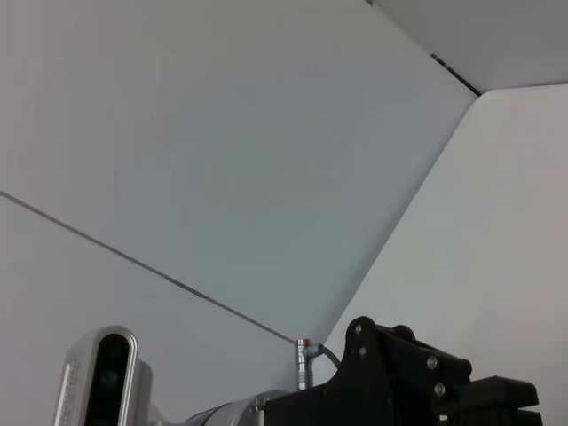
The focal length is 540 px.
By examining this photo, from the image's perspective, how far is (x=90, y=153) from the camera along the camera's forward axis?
54.7cm

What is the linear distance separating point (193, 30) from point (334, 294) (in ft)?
1.183

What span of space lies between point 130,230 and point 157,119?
0.121 m

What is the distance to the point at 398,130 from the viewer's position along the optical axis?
2.265 feet

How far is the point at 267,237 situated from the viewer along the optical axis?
64.3 centimetres

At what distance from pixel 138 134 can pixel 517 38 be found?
1.327ft

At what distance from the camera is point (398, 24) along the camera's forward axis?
0.661m

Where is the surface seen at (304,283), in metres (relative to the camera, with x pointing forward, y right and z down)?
(0.676, 0.018, 0.087)

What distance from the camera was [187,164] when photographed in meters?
0.588

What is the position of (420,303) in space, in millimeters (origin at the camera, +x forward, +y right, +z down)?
(598, 144, 98)

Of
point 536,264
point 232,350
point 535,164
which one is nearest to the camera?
point 536,264

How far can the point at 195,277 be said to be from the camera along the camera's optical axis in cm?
61.4

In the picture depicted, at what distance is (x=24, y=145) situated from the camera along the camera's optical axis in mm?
522

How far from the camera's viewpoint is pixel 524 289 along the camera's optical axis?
1.593ft

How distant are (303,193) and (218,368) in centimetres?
23.4

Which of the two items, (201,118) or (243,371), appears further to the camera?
(243,371)

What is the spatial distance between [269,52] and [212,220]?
199mm

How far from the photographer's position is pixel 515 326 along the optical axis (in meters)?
0.474

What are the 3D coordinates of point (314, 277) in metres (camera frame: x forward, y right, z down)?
(0.680, 0.031, 0.080)

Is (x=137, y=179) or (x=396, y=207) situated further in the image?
(x=396, y=207)

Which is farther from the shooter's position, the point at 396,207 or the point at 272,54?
the point at 396,207

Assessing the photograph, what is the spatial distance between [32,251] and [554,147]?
1.757 feet

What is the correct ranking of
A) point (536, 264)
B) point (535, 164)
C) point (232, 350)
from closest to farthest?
point (536, 264), point (535, 164), point (232, 350)
